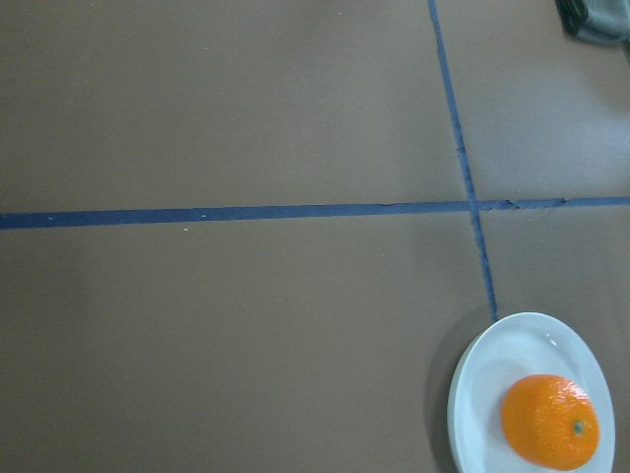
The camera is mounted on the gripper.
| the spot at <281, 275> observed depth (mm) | 345 |
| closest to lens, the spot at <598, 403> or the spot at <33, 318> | spot at <33, 318> |
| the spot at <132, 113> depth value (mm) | 322 |
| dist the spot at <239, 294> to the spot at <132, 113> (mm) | 148 |
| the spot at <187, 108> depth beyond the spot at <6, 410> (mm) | 78 |
